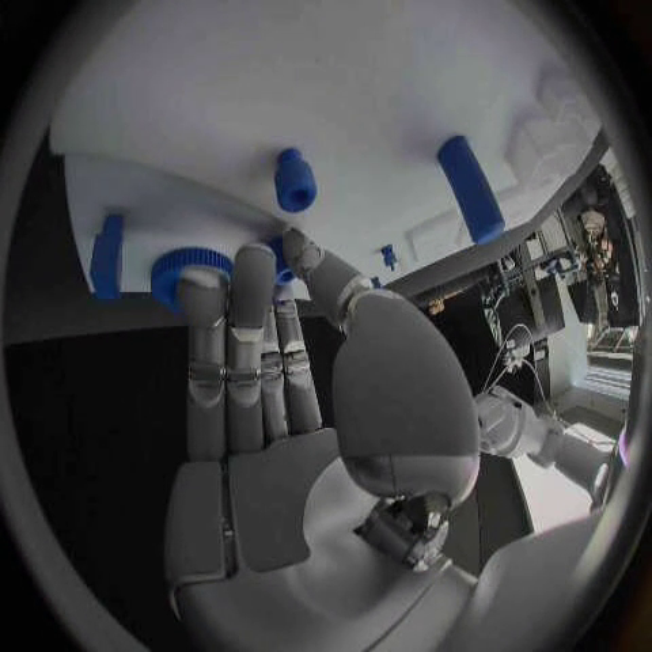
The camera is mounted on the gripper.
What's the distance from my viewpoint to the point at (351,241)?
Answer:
It's about 142 mm away.
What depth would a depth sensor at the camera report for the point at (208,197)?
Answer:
Maybe 66 mm.
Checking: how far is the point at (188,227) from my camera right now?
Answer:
Roughly 76 mm from the viewpoint.
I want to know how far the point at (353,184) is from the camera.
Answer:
About 78 mm.
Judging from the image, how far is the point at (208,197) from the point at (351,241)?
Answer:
Straight line: 107 mm.
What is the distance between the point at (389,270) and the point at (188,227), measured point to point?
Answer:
Close to 249 mm.
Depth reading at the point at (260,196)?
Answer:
66 mm, roughly.
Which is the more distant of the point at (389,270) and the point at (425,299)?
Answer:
The point at (425,299) sits farther back.
